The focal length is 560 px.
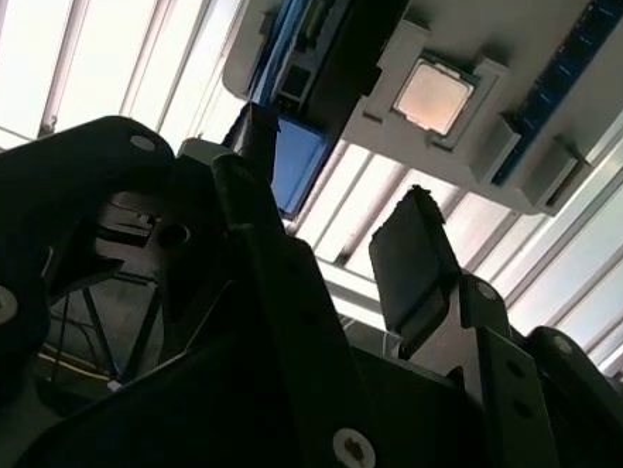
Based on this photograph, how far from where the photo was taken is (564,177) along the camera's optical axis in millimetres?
304

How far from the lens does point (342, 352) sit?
7.8 cm

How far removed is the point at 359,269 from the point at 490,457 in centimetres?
30.3

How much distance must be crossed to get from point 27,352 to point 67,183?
3.2 centimetres

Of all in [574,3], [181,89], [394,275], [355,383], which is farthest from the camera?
[181,89]

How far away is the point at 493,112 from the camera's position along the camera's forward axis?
1.002ft

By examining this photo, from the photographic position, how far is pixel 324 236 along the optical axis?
14.36 inches

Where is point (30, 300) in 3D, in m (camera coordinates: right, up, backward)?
(-0.033, -0.008, -0.066)

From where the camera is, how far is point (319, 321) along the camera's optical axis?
8.1cm

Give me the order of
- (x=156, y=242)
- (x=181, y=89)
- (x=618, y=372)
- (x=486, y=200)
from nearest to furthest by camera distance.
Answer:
(x=156, y=242) < (x=181, y=89) < (x=486, y=200) < (x=618, y=372)

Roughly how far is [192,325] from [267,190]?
30 mm

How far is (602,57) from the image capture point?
0.947 feet

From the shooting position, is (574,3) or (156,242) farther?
(574,3)

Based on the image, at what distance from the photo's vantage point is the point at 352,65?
5.72 inches

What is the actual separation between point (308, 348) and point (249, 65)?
0.24 meters

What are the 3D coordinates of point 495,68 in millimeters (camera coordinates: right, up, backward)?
(93, 84, -282)

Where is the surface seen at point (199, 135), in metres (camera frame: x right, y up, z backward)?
(-0.065, 0.058, -0.325)

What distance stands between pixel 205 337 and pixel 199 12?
9.34 inches

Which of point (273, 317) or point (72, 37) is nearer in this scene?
point (273, 317)

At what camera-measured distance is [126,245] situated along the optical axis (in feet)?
0.33

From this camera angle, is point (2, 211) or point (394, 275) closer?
point (2, 211)

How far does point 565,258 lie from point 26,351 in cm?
36.9

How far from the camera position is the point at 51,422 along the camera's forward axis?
6.5 cm
